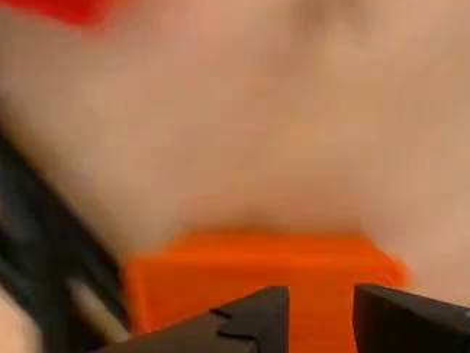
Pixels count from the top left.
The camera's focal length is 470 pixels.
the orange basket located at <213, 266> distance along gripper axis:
13 cm
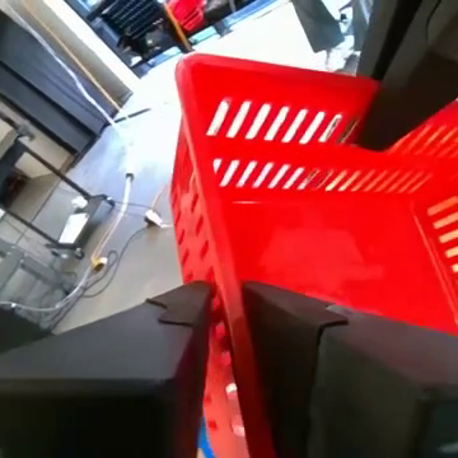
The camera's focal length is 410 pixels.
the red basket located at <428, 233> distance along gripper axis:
10 cm
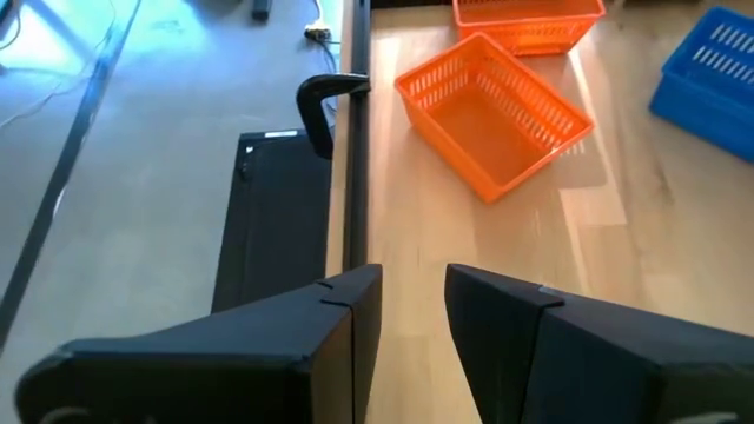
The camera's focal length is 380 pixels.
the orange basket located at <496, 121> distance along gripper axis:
33 cm
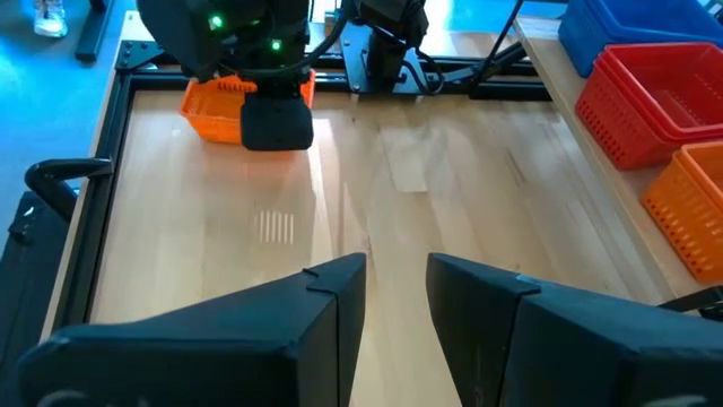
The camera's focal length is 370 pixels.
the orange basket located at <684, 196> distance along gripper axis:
20 cm
